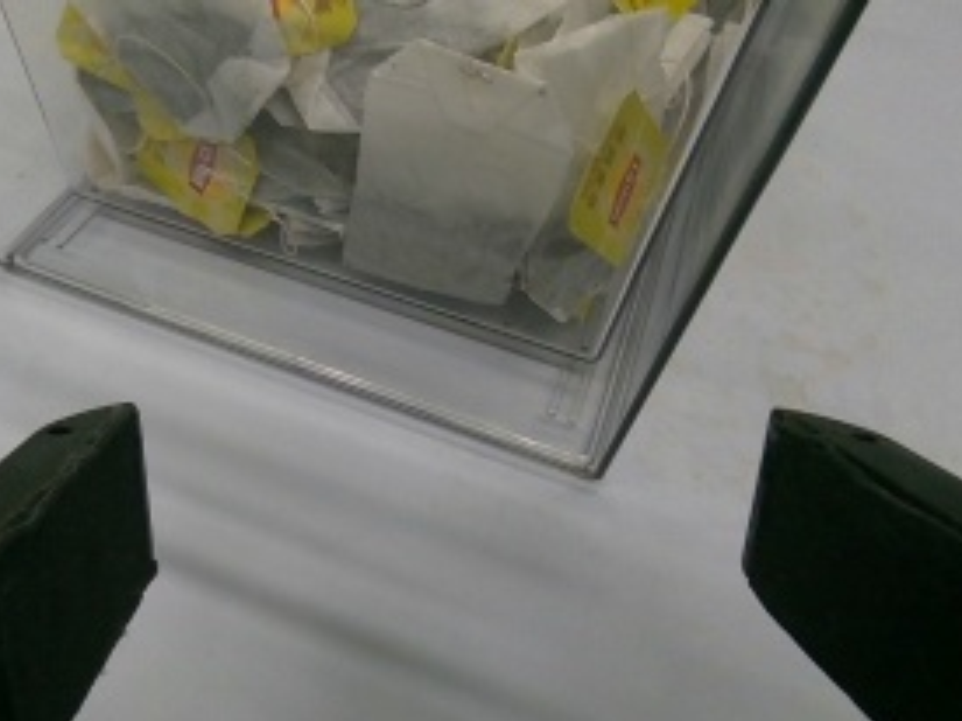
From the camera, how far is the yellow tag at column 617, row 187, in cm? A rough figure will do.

approximately 15 cm

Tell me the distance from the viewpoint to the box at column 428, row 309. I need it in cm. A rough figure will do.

approximately 18 cm

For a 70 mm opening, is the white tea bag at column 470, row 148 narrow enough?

yes

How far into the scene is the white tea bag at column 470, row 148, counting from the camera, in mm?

approximately 141 mm

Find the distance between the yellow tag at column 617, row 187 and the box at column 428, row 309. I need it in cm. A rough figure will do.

approximately 5 cm

